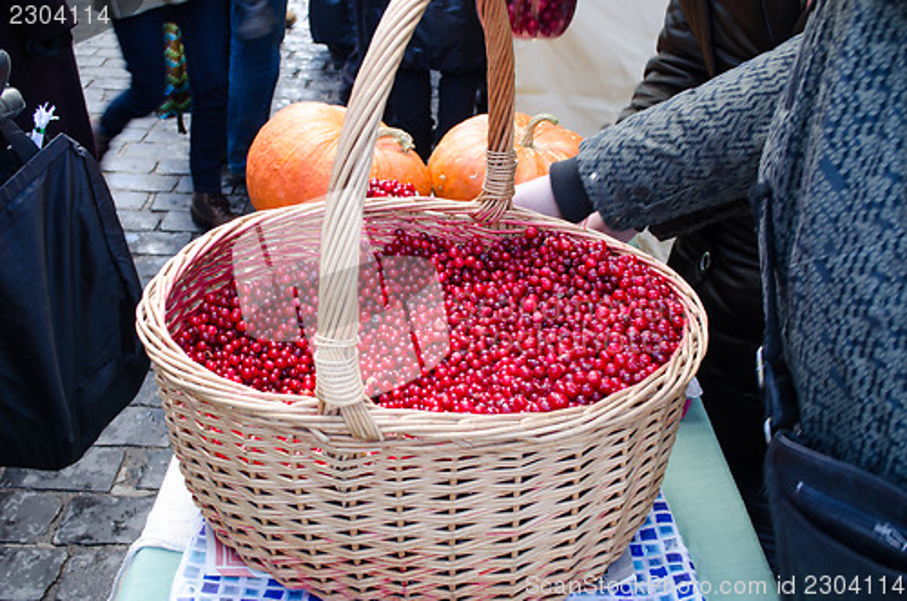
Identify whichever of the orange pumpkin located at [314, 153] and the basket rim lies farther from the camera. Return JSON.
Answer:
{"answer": "orange pumpkin"}
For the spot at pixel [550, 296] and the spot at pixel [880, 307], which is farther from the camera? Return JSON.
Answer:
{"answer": "spot at pixel [550, 296]"}
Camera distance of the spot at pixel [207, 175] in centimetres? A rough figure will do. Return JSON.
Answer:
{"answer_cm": 209}
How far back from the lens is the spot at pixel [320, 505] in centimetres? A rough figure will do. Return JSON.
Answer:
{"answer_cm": 78}
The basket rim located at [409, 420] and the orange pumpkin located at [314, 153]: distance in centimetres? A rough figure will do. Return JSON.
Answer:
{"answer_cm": 87}
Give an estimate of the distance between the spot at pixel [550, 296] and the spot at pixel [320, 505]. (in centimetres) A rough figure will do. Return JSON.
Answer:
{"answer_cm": 32}
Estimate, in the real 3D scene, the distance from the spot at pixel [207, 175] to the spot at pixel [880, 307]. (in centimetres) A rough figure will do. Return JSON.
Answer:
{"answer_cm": 167}
